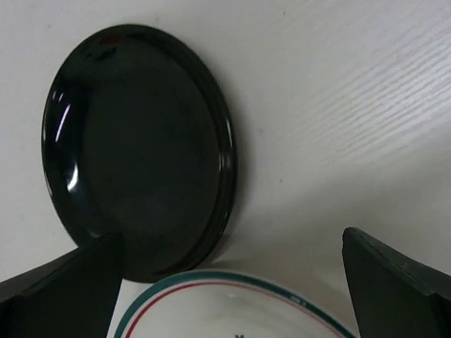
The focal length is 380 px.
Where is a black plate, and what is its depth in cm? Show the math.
Location: (139, 150)
Edges: (113, 26), (163, 276)
Span in pixels = √((163 − 113)² + (276 − 26)²) = 255 px
Real span ≈ 14.4 cm
Depth = focal length × real span / span in pixels = 380 × 14.4 / 255 = 21.5 cm
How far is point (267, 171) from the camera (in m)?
0.199
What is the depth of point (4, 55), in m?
0.287
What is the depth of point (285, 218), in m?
0.198
